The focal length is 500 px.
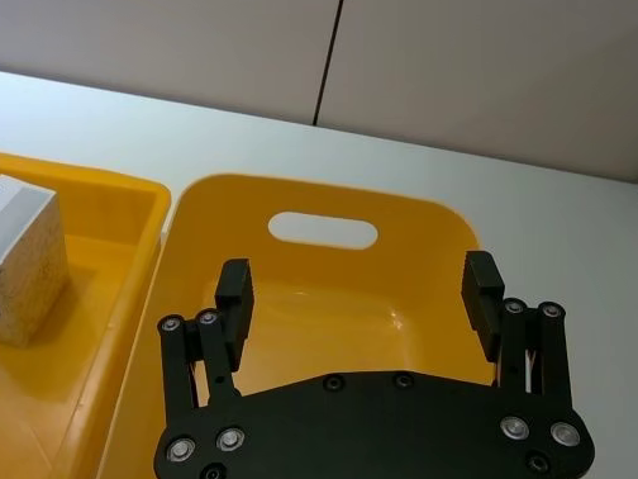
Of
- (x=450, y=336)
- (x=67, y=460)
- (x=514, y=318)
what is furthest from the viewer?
(x=450, y=336)

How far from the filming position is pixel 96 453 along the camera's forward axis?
0.848ft

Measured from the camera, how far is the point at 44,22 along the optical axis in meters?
0.475

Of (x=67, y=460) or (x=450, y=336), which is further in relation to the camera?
(x=450, y=336)

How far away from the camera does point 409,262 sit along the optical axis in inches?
15.64

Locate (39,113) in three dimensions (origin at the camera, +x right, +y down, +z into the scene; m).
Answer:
(-0.267, -0.121, 0.482)

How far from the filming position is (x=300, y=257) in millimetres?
393

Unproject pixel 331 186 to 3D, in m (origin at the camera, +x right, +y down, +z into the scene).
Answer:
(0.009, -0.036, 0.342)

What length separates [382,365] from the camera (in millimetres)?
400

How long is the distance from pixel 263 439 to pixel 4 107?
0.494 m

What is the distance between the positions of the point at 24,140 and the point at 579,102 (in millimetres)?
565

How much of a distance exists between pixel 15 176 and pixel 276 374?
231mm

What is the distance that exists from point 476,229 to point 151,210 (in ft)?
1.064

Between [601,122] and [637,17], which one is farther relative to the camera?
[601,122]

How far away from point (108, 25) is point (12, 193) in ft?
0.826

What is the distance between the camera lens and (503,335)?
0.487 ft

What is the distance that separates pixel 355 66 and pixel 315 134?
0.296 ft

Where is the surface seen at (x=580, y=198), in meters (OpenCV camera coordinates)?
(0.322, -0.050, 0.592)

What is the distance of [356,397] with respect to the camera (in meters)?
0.116

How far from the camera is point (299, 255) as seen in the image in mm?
391

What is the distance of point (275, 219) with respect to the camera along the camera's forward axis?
1.516ft

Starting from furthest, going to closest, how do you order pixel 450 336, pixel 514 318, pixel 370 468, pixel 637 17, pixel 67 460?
pixel 637 17, pixel 450 336, pixel 67 460, pixel 514 318, pixel 370 468

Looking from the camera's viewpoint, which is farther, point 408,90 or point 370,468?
point 408,90
